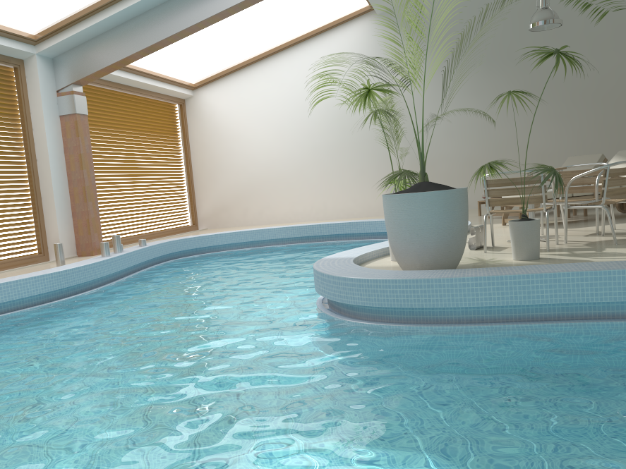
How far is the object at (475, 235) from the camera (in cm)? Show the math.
Endpoints: (474, 225), (474, 250)
Physical size ≈ 24.4 cm
Size in pixels = 250 - 225 = 25 px
Focal length ≈ 630 px
Distance from the camera = focal length × physical size / size in pixels = 630 × 24.4 / 25 = 614.9 cm
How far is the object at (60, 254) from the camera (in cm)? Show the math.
Endpoints: (58, 243), (61, 265)
Physical size ≈ 30.1 cm
Size in pixels = √((61 - 58)² + (265 - 243)²) = 22 px
Distance from the camera = focal length × physical size / size in pixels = 630 × 30.1 / 22 = 862.0 cm
